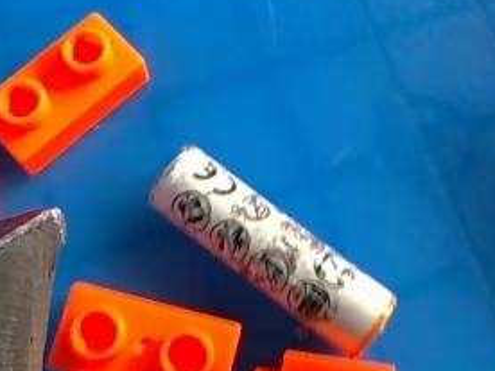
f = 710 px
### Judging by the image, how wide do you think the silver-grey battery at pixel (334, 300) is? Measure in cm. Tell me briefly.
The estimated width of the silver-grey battery at pixel (334, 300) is 1.3 cm.

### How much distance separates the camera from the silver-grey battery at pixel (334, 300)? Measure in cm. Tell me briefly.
From the lens, the silver-grey battery at pixel (334, 300) is about 12.4 cm away.

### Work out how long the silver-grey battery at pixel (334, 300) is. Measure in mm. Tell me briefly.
Judging from the image, the silver-grey battery at pixel (334, 300) is about 48 mm long.

